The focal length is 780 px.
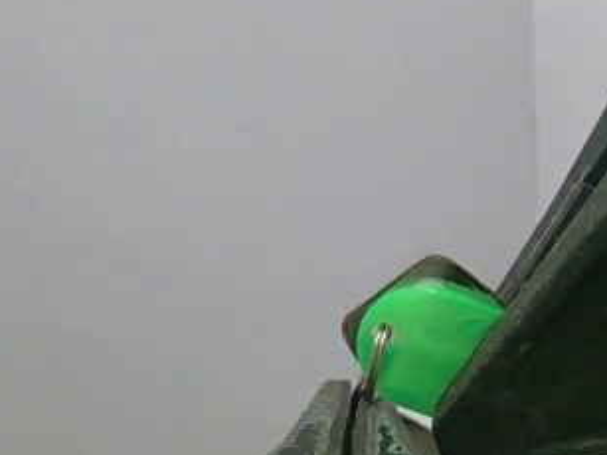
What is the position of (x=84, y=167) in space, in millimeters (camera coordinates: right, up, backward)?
(-180, 48, -677)

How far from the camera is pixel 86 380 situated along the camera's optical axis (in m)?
0.692

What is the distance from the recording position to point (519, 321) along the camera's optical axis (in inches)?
4.28

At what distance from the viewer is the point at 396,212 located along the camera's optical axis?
2.777 feet

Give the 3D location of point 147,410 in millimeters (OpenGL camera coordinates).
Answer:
(-144, -170, -723)

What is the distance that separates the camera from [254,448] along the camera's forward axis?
0.785 meters

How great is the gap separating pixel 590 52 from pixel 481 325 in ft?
2.656

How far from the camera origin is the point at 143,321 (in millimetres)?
714

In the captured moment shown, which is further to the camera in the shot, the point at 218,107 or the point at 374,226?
the point at 374,226

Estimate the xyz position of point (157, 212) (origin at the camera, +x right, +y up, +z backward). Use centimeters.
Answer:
(-12.8, 1.1, -71.2)

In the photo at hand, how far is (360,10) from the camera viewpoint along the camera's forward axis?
0.796 meters

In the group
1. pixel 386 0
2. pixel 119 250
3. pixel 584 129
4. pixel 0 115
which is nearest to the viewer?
pixel 0 115

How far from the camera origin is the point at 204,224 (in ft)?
2.414

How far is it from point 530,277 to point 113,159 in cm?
60.9

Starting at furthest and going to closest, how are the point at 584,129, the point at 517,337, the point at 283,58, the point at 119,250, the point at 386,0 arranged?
1. the point at 584,129
2. the point at 386,0
3. the point at 283,58
4. the point at 119,250
5. the point at 517,337

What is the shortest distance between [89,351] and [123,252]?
91 millimetres

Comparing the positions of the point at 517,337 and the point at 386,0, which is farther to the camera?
the point at 386,0

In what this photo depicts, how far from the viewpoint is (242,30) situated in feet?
2.410

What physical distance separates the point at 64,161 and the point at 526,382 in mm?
605

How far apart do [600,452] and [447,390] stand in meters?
0.026

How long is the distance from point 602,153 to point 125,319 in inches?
25.00

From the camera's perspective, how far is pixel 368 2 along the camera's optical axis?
31.52 inches

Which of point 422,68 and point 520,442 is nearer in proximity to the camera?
point 520,442
